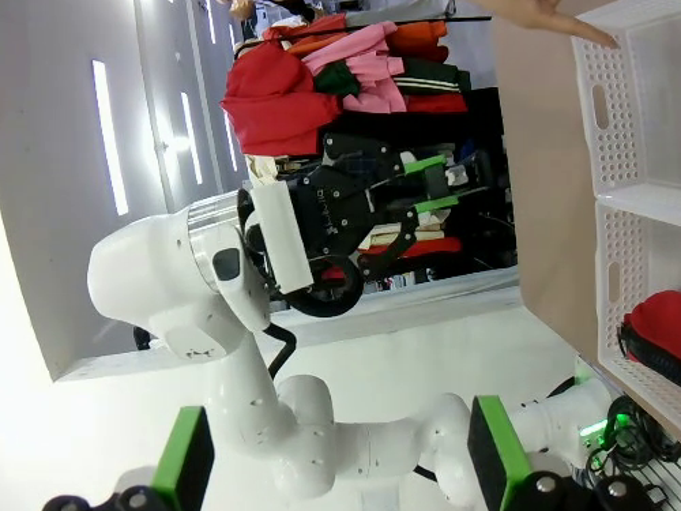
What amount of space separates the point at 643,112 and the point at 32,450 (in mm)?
2620

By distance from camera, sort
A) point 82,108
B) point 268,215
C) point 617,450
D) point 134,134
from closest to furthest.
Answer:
point 268,215 < point 617,450 < point 82,108 < point 134,134

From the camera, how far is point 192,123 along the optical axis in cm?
470.7

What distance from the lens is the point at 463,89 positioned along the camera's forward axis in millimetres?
1808

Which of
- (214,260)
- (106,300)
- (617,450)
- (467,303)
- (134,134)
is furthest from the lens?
(134,134)

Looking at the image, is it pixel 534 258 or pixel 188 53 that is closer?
pixel 534 258

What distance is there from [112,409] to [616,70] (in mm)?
2124

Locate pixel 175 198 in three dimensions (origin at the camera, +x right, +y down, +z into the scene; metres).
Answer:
(-1.368, -0.479, 3.918)

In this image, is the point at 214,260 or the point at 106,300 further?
the point at 106,300

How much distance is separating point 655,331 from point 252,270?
0.40 metres

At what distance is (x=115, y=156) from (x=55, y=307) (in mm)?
1277

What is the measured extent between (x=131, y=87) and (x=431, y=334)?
2848mm

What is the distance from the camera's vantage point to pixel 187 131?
4.51m

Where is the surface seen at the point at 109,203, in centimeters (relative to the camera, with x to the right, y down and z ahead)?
(-141.0, -32.4, 278.7)

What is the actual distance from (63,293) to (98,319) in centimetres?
34.0

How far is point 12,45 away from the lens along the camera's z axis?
183.9 cm

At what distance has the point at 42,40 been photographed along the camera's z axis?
6.969 feet

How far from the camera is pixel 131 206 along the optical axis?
311.3cm

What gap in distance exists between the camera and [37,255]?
196.8 cm

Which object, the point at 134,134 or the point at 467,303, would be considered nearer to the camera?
the point at 467,303

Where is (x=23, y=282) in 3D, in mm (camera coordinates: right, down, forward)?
(-1367, 109, 1827)

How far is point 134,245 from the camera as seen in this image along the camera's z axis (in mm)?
415

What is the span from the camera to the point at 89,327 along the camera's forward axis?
91.07 inches
